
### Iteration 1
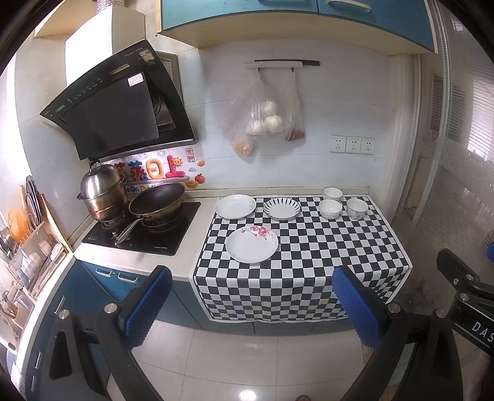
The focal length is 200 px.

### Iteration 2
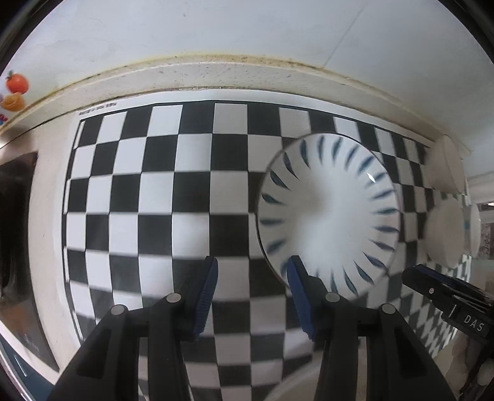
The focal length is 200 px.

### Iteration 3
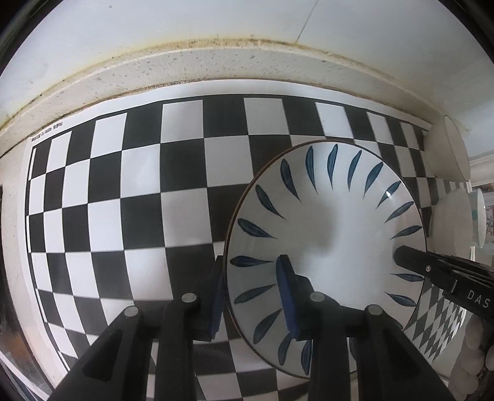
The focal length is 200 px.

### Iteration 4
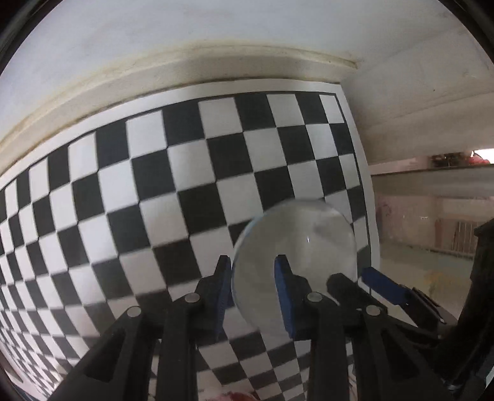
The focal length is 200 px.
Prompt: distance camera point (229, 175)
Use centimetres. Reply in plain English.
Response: It's 22.5 cm away.

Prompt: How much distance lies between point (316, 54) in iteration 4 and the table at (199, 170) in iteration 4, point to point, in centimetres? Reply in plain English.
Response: Best guess: 23.0 cm.

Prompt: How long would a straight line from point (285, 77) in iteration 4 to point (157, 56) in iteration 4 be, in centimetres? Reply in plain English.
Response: That's roughly 18.7 cm.

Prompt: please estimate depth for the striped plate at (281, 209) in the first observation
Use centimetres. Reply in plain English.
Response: 93.6 cm from the camera.

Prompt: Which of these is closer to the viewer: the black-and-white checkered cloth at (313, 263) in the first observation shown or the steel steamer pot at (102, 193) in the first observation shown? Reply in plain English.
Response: The black-and-white checkered cloth, by the look of it.

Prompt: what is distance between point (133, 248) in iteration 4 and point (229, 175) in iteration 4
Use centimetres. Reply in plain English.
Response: About 14.0 cm, straight-line.

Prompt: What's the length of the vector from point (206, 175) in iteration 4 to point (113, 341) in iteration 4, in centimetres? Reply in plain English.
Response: Straight line: 19.0 cm.

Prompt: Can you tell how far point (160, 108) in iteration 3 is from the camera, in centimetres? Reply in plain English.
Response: Point (160, 108) in iteration 3 sits about 15.4 cm away.

